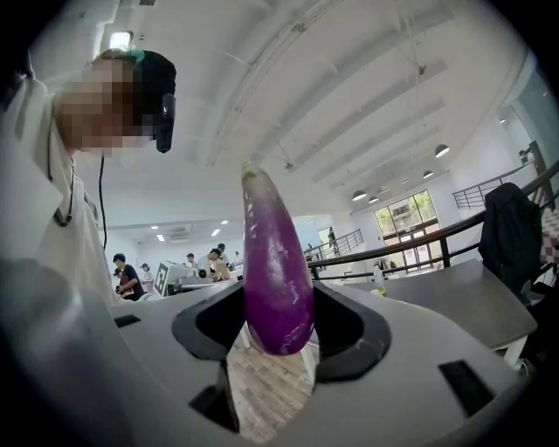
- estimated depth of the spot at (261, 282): 9.6 centimeters
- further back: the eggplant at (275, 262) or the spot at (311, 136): the spot at (311, 136)
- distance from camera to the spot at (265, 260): 9.9 centimeters
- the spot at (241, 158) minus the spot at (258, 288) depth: 261.8 centimeters
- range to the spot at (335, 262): 128.6 centimeters
